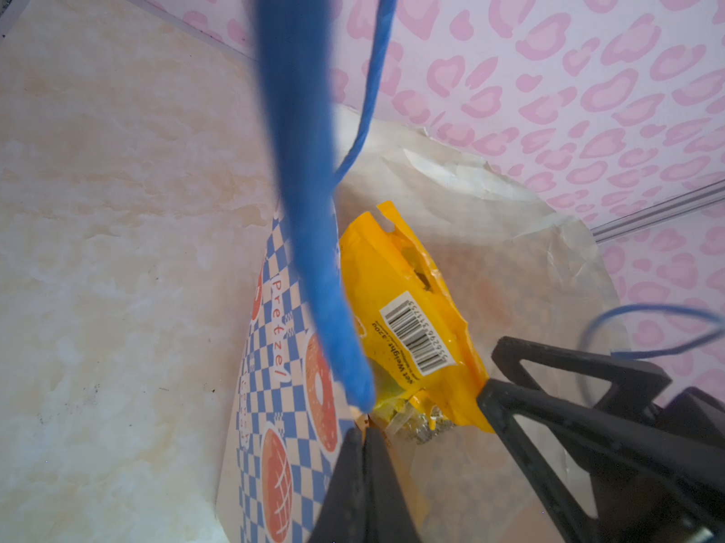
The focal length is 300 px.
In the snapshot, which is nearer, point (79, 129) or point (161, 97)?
point (79, 129)

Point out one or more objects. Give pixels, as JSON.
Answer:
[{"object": "blue cord handle", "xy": [309, 211]}]

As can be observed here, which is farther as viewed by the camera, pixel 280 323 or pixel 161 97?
pixel 161 97

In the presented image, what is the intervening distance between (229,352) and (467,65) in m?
0.50

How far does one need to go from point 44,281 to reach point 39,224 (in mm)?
52

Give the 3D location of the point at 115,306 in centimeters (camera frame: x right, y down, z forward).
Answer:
(-24.0, 3.1, 29.3)

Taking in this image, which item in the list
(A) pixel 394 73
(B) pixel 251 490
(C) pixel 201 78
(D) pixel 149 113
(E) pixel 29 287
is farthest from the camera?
(A) pixel 394 73

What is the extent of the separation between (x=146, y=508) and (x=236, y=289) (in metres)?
0.20

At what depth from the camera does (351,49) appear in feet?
1.49

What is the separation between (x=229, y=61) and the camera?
43.2 centimetres

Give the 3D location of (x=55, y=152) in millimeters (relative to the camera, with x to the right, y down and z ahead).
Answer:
(-308, -112, 303)

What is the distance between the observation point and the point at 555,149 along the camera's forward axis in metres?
0.60

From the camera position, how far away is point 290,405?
128 mm

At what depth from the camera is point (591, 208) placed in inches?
29.67

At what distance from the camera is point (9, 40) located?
309 mm

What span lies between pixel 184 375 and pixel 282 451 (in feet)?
0.75

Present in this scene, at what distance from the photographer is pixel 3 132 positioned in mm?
287

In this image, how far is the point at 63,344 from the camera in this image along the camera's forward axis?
0.879 ft
